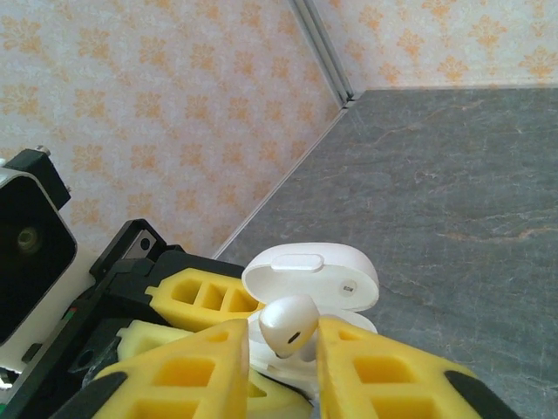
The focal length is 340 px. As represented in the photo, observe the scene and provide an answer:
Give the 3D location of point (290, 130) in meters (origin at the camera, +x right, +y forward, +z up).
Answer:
(0.020, 0.831, 0.185)

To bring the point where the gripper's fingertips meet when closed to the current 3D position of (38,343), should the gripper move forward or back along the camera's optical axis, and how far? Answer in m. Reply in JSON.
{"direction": "forward", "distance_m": 0.035}

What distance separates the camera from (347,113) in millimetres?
798

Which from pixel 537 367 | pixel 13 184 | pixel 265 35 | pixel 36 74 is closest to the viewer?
pixel 13 184

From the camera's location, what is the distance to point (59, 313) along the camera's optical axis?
0.448 feet

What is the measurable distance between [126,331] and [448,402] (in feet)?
0.346

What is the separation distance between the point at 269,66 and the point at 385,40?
24.9cm

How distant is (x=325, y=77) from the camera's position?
2.788 ft

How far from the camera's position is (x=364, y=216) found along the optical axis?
55.7 centimetres

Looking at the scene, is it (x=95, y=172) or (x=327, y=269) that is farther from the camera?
(x=95, y=172)

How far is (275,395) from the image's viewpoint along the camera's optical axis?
10.1 cm

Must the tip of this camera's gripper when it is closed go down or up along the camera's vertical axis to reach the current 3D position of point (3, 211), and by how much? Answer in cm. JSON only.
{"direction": "up", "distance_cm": 3.4}

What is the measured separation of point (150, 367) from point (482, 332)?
39.5 centimetres

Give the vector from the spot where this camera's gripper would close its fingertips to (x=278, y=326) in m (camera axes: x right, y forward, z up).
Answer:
(-0.001, 0.000, 0.002)

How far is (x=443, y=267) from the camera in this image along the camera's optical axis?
1.417ft

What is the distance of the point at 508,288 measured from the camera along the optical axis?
1.236 ft

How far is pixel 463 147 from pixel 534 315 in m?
0.288

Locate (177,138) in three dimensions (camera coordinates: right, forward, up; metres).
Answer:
(-0.207, 0.672, 0.135)

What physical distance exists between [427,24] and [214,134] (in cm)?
45.5

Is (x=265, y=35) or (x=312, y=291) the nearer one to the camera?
(x=312, y=291)

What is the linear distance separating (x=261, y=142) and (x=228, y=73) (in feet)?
0.543

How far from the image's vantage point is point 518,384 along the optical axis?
0.319 metres

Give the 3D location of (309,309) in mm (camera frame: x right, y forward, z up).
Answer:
(8, 98, -30)

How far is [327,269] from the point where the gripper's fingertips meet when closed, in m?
0.022

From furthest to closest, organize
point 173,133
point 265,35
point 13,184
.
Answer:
point 265,35, point 173,133, point 13,184

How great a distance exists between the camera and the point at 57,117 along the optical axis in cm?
54.6

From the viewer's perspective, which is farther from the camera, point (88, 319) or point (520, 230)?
point (520, 230)
